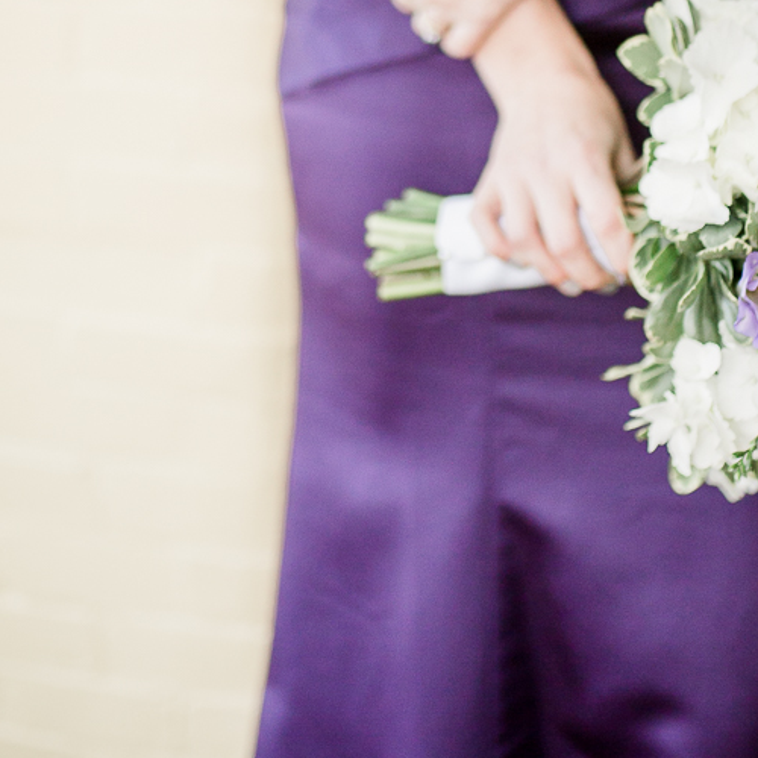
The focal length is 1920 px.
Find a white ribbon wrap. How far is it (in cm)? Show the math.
Position in the image: (479, 261)
Endpoints: (434, 243), (610, 273)
Size in the image = sqrt((610 - 434)^2 + (273 - 243)^2) = 179 px
Actual size ≈ 9.6 cm
Depth = focal length * actual size / size in the image = 1920 * 9.6 / 179 = 103.0 cm
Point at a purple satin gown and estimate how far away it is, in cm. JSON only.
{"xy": [476, 479], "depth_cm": 110.6}
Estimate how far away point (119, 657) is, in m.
1.459
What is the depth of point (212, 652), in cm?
144.3
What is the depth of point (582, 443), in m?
1.093
